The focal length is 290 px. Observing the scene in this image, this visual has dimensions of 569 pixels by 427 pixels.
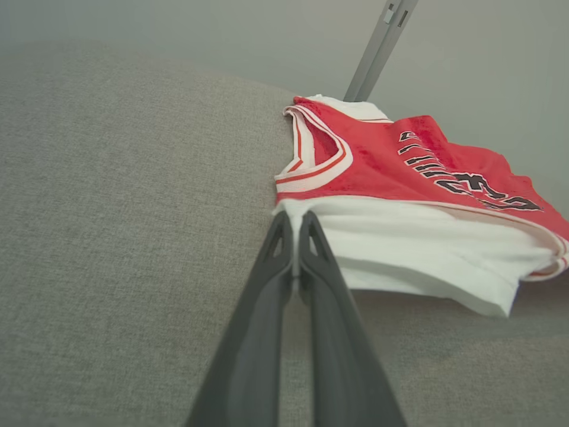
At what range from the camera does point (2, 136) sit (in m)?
0.21

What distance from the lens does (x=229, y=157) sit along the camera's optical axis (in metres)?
0.27

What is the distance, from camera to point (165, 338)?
6.20 inches

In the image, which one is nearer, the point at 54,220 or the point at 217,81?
the point at 54,220

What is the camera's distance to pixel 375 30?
0.66 m

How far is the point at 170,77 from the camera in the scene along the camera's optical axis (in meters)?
0.34

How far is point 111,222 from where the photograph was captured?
0.621 feet

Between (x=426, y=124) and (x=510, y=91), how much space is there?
61.7 centimetres

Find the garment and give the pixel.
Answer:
[411,236]

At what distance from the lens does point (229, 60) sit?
0.70 metres

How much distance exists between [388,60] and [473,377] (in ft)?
2.42

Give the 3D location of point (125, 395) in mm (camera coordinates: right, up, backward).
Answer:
(-76, -88, -138)

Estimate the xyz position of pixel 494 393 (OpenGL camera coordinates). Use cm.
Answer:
(14.6, -12.5, -19.5)

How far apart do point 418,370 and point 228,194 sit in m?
0.18

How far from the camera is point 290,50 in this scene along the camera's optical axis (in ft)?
2.24

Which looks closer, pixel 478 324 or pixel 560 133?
pixel 478 324

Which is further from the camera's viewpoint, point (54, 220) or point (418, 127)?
point (418, 127)

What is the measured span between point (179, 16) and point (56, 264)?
67.6 cm
